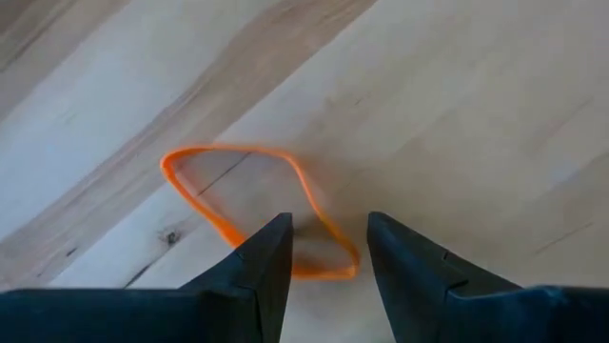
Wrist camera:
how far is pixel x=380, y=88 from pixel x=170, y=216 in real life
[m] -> 0.088 m or so.
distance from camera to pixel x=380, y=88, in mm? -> 105 mm, roughly.
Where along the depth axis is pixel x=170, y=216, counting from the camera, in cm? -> It's roughly 11.3 cm from the lens.
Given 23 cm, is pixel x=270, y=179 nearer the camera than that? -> Yes.
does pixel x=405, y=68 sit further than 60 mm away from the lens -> Yes.
